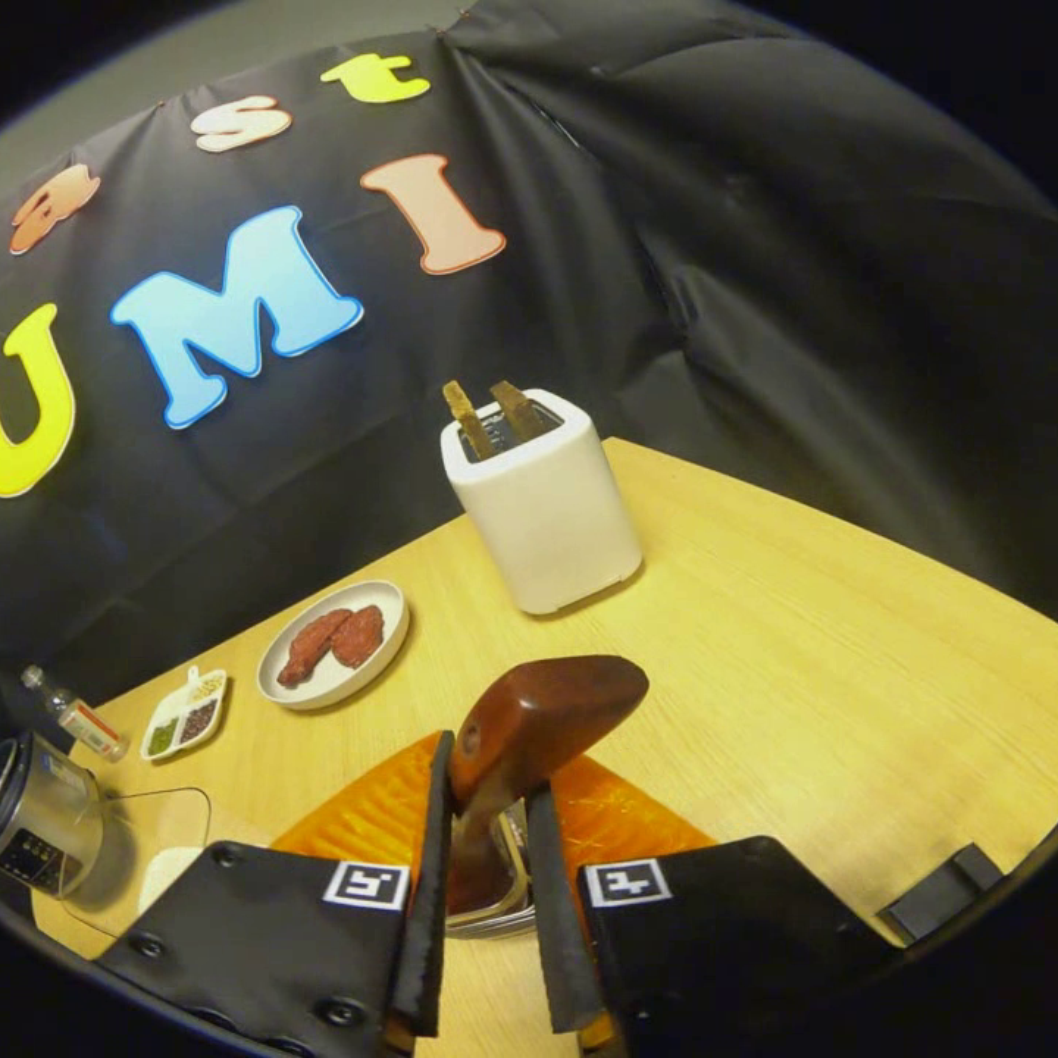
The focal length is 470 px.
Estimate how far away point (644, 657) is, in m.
0.33
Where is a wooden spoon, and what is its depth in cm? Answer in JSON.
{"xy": [538, 729], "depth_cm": 8.1}
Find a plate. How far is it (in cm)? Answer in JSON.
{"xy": [332, 645], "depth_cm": 50.5}
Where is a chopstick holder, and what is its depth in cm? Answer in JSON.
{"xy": [545, 509], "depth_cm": 35.0}
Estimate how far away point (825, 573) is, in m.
0.31
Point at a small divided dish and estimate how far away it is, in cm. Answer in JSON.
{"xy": [187, 714], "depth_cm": 50.0}
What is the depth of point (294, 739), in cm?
40.1
